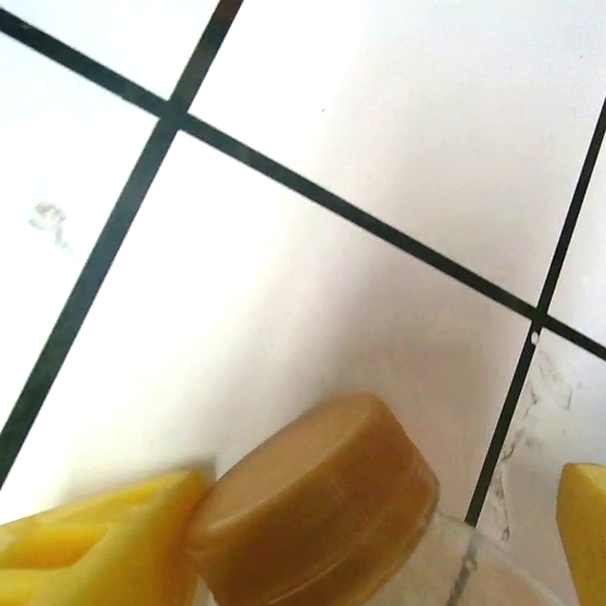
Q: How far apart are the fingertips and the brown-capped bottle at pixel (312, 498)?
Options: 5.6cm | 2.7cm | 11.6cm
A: 2.7cm
